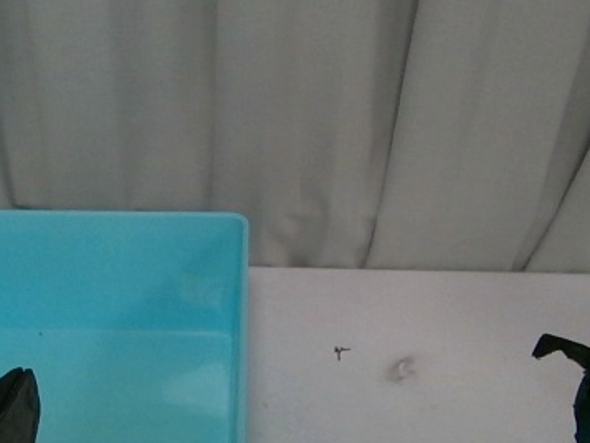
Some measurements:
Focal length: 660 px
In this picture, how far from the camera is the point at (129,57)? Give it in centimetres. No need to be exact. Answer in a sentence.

The point at (129,57) lies at roughly 47 centimetres from the camera.

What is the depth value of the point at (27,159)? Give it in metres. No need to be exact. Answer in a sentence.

The depth of the point at (27,159) is 0.52 metres.

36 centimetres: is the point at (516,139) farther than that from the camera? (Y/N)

Y.

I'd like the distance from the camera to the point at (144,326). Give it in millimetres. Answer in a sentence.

In camera coordinates, the point at (144,326) has a depth of 501 millimetres.

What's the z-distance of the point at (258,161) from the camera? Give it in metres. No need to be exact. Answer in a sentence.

The camera sees the point at (258,161) at a depth of 0.52 metres.

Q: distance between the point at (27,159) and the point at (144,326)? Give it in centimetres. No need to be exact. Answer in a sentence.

distance from the point at (27,159) to the point at (144,326) is roughly 17 centimetres

